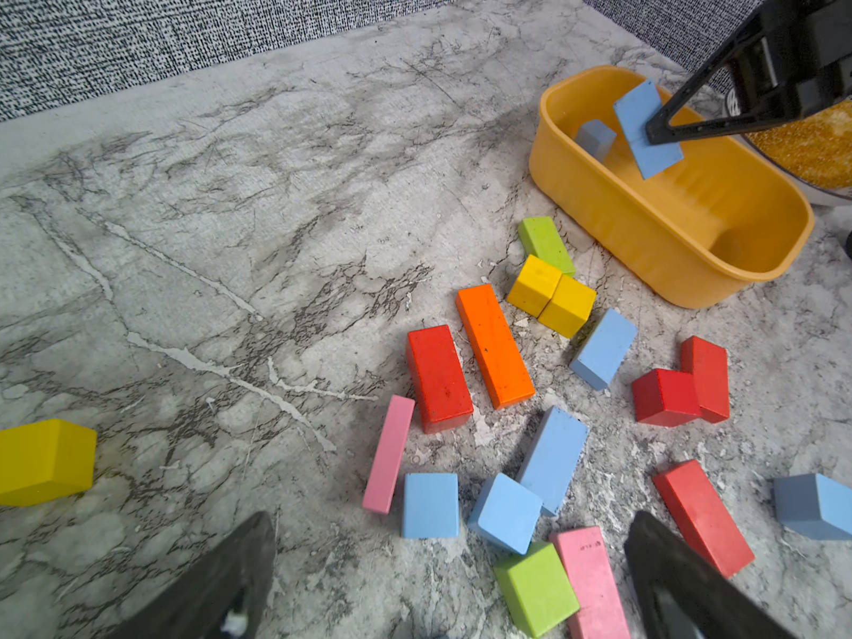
Input: If the photo were cut vertically halfway between the blue cube at 818,504 and the yellow cube at 37,462, would the blue cube at 818,504 be on the right or left piece?
Output: right
Input: To set a block down between the small blue block at 431,489 and the blue cube at 818,504 in the image, which side of the small blue block at 431,489 should it go on, left or right?
Output: right
Input: Would the yellow cube at 37,462 be in the half of this photo touching the neighbouring image if the neighbour went on the left?
Output: yes
Input: In a copy of this image mirrored top-to-bottom, is the small blue block at 431,489 to the right or left of the red block at 711,533?
Output: left
